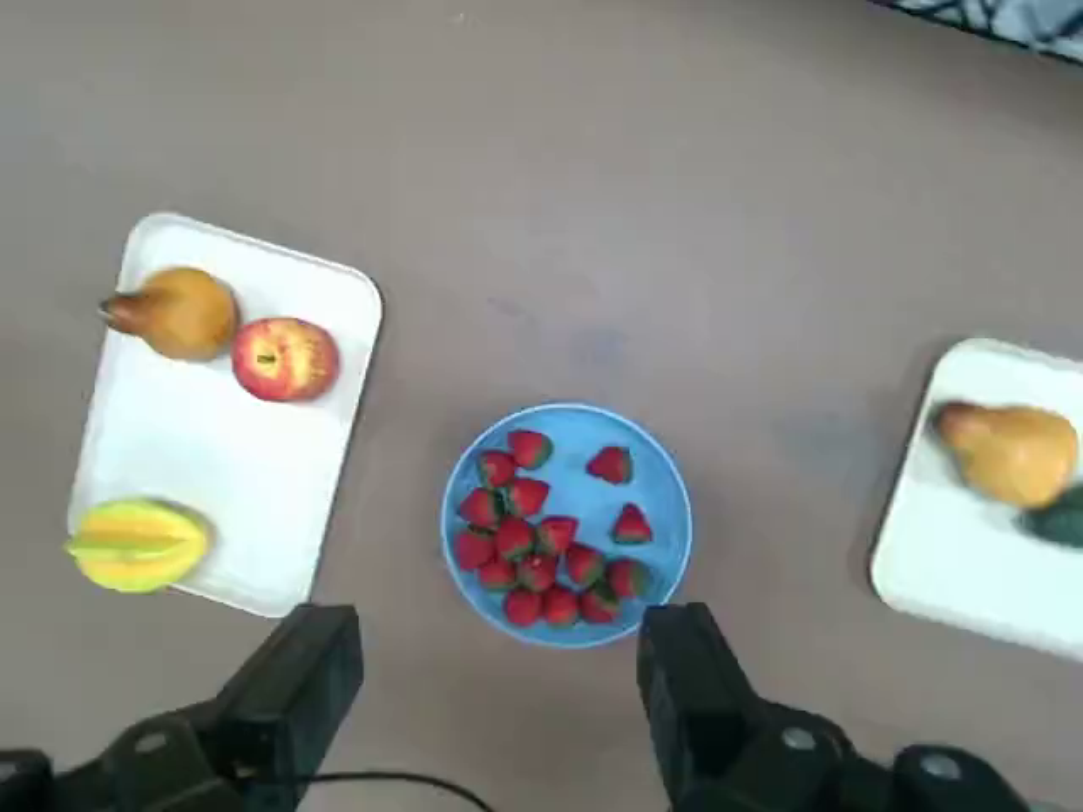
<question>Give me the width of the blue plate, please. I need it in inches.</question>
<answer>7.8 inches or so.</answer>
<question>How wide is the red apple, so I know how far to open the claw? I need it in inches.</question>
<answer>Approximately 3.1 inches.</answer>
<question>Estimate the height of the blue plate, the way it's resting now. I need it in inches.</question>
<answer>It's 0.8 inches tall.</answer>
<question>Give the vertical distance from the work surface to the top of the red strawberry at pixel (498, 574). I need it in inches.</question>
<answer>Its top is 1.1 inches up.</answer>
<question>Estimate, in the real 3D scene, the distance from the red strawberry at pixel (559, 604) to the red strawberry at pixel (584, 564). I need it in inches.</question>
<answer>It's about 1.5 inches.</answer>
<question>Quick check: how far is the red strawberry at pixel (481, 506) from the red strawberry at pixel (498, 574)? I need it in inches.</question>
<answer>approx 2.2 inches</answer>
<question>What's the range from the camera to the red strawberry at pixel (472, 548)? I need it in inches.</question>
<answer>I'd say 20.5 inches.</answer>
